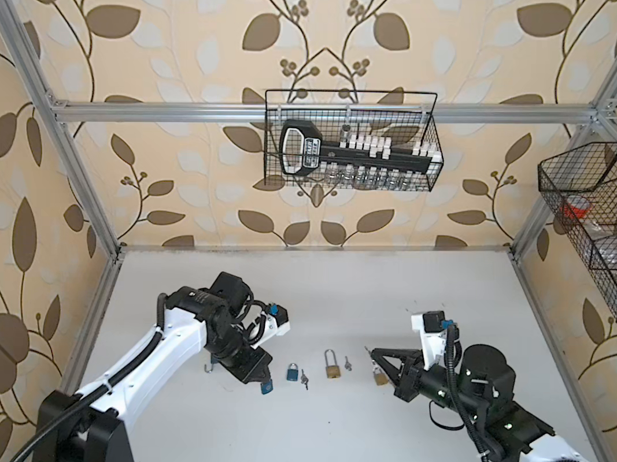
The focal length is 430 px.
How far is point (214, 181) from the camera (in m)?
1.085
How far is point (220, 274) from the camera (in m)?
0.698
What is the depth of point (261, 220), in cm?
119.4
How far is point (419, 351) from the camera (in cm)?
68.1
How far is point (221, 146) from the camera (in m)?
1.019
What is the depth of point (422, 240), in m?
1.253
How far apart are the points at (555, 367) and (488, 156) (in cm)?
52.5
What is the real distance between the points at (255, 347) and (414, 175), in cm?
48.3
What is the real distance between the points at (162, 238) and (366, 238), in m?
0.599
